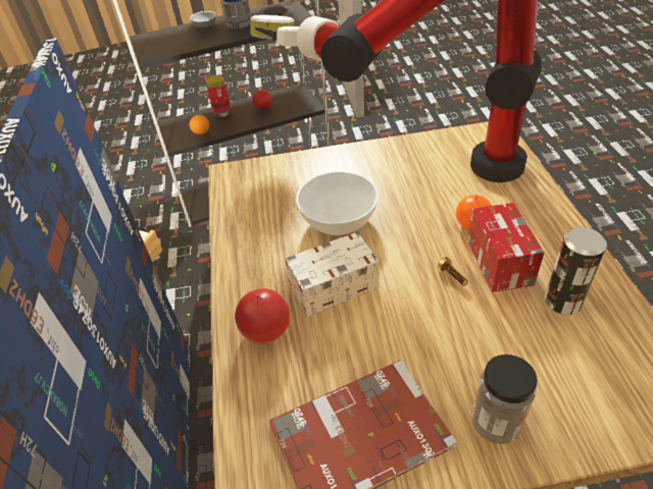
farther target (the can at pixel (269, 24), the jar at pixel (504, 398)) ... the can
the bolt at pixel (451, 270) or the book at pixel (361, 433) farther away ... the bolt
point (509, 273) depth (from camera) ... 32.1 inches
closer one (point (446, 207), point (608, 380)) ... point (608, 380)
viewer distance to point (228, 105) ... 72.7 inches
distance camera to point (308, 391) ... 29.2 inches
